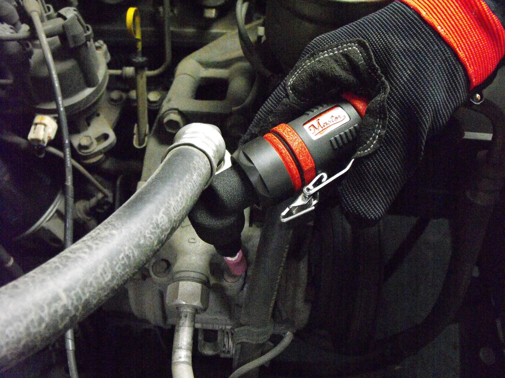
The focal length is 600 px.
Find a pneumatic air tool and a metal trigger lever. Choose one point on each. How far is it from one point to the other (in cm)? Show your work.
Pneumatic air tool: at (280, 171), depth ≈ 38.0 cm
Metal trigger lever: at (310, 195), depth ≈ 39.4 cm
Gap in the image plane ≈ 2.6 cm
Depth gap = 39.4 - 38.0 = 1.4 cm
Total distance = sqrt(gap in the image plane^2 + depth gap^2) = sqrt(2.6^2 + 1.4^2) = 3.0 cm
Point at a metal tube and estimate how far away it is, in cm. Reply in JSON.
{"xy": [141, 108], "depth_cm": 59.0}
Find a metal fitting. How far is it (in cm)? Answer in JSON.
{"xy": [202, 143], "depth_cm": 36.9}
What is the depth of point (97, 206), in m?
0.608
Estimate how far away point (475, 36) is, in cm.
39.3
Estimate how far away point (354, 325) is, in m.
0.526
